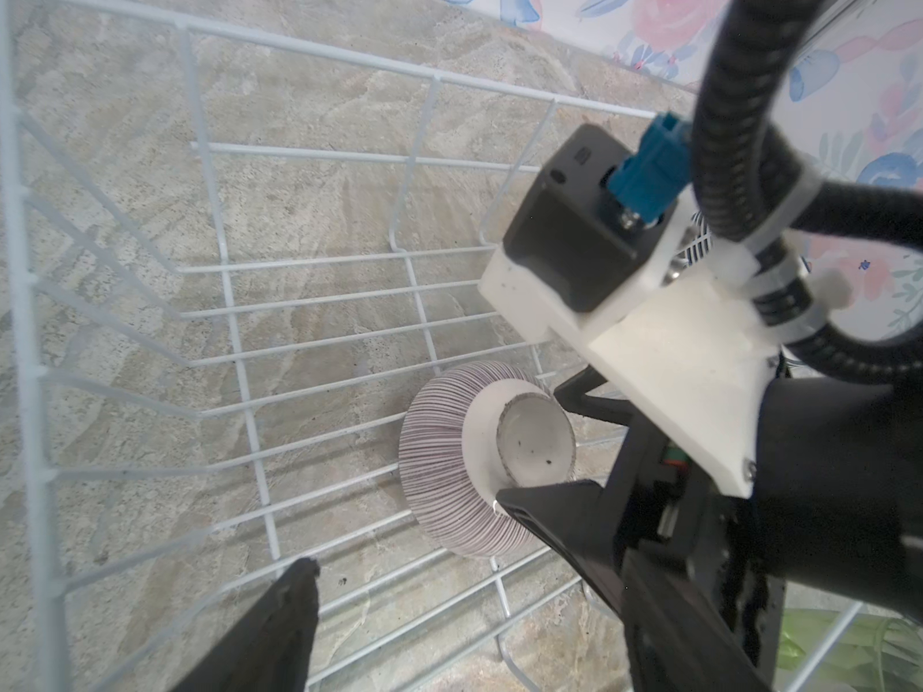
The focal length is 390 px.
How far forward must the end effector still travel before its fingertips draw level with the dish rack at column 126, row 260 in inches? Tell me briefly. 6.2 inches along the approach axis.
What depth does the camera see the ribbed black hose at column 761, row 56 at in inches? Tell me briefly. Depth: 2.1 inches.
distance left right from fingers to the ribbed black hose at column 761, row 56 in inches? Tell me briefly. 1.6 inches to the right or so.
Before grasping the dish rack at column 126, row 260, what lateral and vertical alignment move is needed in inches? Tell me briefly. Approximately 7.3 inches to the left and 1.3 inches up.
